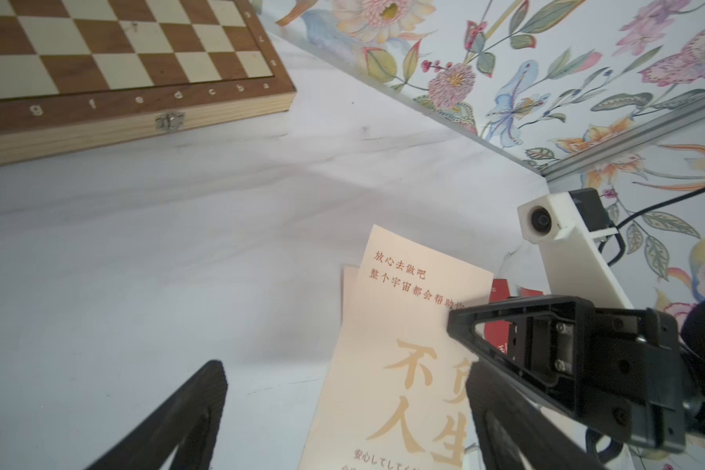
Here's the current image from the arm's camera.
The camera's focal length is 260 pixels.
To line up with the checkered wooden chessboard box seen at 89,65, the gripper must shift left.
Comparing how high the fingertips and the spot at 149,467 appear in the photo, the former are higher.
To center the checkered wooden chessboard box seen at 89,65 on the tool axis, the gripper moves 0.175 m to the left and 0.100 m up.
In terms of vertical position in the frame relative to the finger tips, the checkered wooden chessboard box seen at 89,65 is further up.
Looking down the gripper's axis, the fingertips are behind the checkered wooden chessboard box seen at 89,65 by 0.139 m.
